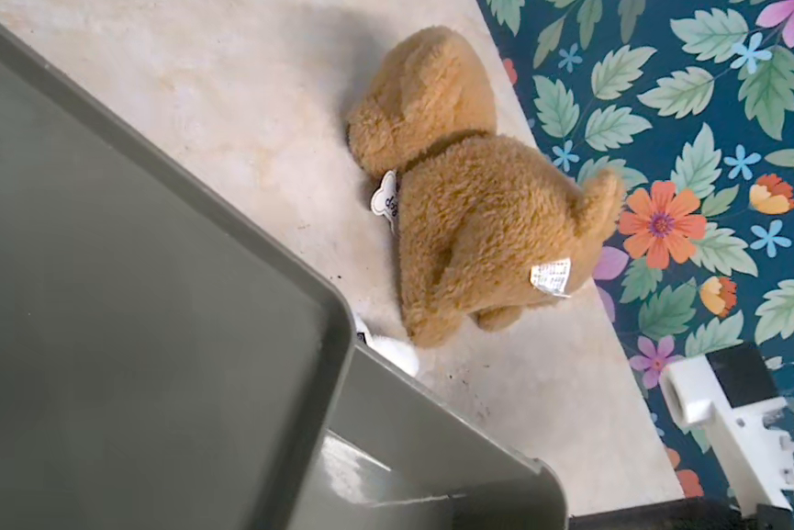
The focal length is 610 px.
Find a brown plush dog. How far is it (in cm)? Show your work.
Location: (492, 215)
Endpoints: (443, 27), (529, 306)
Apparent span = sqrt((529 - 443)**2 + (306 - 27)**2) = 292 px
True span ~ 19.6 cm
Distance = focal length * true span / apparent span = 610 * 19.6 / 292 = 40.9 cm
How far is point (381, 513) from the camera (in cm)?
24.1
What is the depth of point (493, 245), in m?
0.419
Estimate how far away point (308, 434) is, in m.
0.157
